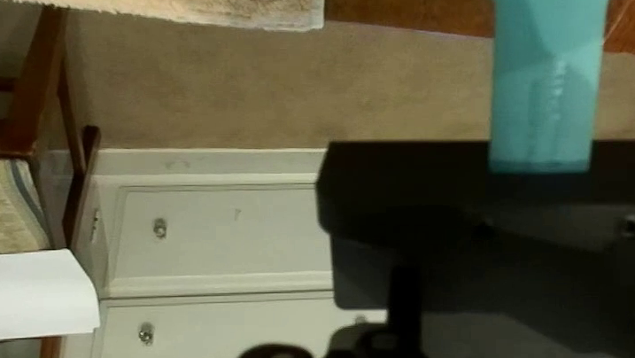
Estimate the real-world distance between the blue ladle located at column 546, row 92 and point column 460, row 114. (in mm)
=> 1425
What is the distance between the camera and the blue ladle located at column 546, row 92? (in mm)
=> 131
Which sits further from the lens, point column 542, row 71 or point column 1, row 299?
=> point column 1, row 299
Along the viewing direction, how far away is point column 518, row 36? (in mm)
=> 128
Which sits in front relative to the camera, point column 432, row 174 or point column 228, row 185?
=> point column 432, row 174
